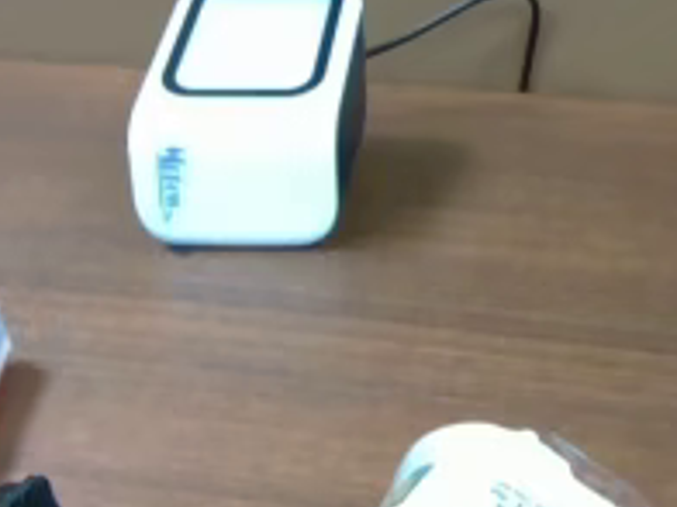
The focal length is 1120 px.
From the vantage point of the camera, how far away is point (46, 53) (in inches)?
29.29

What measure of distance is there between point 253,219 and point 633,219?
0.560ft

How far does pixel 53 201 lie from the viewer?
1.900 feet

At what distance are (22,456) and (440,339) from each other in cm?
14.9

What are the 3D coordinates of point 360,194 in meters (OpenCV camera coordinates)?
(0.013, -0.029, 0.556)

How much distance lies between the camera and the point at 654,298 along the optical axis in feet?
1.486

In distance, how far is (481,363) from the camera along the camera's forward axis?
42.9 centimetres

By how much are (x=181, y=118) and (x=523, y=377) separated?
0.190 meters

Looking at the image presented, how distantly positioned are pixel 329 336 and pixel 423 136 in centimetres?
18.0

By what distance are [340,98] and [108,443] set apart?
0.173 m

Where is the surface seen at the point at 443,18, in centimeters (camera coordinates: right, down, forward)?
(6.0, -13.4, 63.8)

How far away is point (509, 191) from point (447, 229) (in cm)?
4.4

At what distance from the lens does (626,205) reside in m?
0.520

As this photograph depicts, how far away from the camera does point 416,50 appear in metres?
0.654

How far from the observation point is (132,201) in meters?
0.569

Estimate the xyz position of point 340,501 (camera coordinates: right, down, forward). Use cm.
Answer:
(0.3, 7.9, 37.9)

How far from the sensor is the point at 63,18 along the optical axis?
72.6cm

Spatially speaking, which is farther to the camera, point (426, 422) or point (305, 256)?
point (305, 256)

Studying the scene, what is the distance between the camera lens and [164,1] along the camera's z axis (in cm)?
69.5
